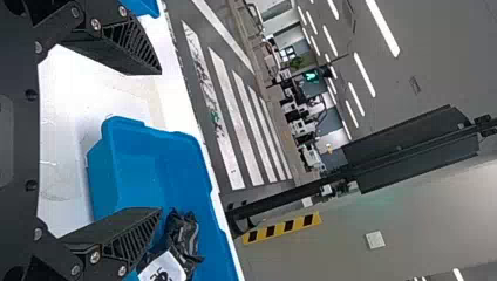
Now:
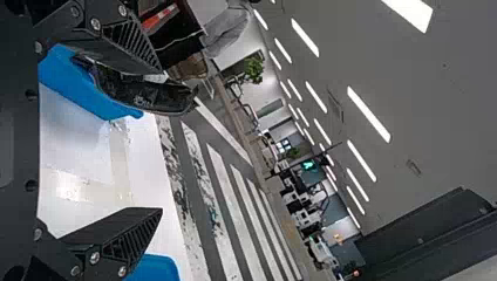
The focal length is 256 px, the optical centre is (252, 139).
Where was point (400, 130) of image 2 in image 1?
[410, 46]
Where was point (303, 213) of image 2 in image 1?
[299, 123]
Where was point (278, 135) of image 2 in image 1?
[283, 41]
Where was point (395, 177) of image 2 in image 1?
[394, 93]
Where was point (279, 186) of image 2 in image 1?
[279, 96]
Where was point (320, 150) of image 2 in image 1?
[325, 61]
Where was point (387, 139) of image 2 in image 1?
[395, 54]
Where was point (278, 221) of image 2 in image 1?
[275, 128]
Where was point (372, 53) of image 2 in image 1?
out of view
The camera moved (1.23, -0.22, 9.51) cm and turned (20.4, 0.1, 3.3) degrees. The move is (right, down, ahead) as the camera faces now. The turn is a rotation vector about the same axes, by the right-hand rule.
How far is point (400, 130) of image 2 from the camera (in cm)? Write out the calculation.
In image 1: (410, 46)
Lens distortion: small
With the camera's turn undone = (410, 46) rotated by (-20.4, -0.1, -3.3) degrees = (396, 133)
Disparity in x = 396 - 400 = -4 px, too small to triangulate
Depth ≈ 384.8 cm
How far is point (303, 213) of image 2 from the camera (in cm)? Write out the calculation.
In image 1: (299, 123)
Lens distortion: small
With the camera's turn undone = (299, 123) rotated by (-20.4, -0.1, -3.3) degrees = (302, 213)
Disparity in x = 302 - 303 = -1 px, too small to triangulate
Depth ≈ 911.9 cm
